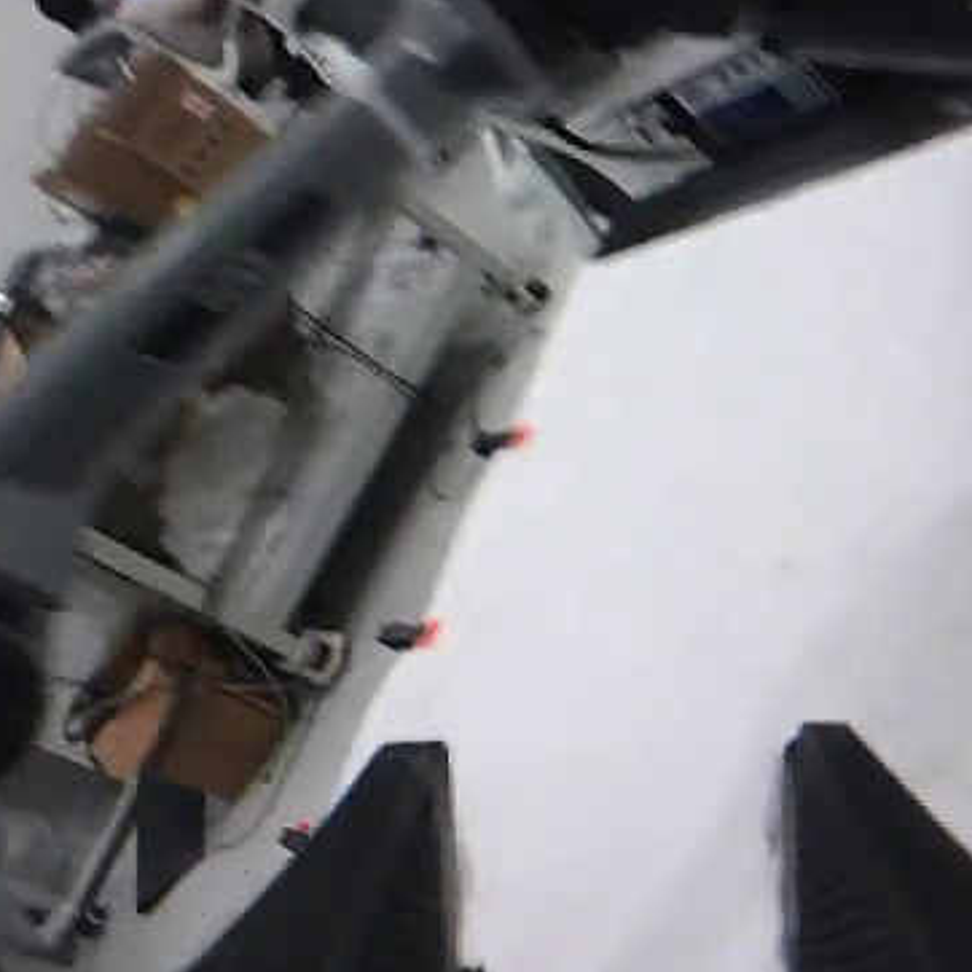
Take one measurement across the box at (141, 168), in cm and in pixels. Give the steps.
True span ≈ 35.8 cm
Edges: (102, 216), (211, 87)
Span in the image = √((211 − 102)² + (216 − 87)²) = 169 px
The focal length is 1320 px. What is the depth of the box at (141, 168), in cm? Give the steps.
Depth = focal length × true span / span in the image = 1320 × 35.8 / 169 = 279.6 cm
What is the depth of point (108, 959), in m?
2.756
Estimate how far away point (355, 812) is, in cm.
10.1
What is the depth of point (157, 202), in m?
2.811
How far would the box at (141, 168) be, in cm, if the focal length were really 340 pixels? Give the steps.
Depth = focal length × true span / span in the image = 340 × 35.8 / 169 = 72.0 cm
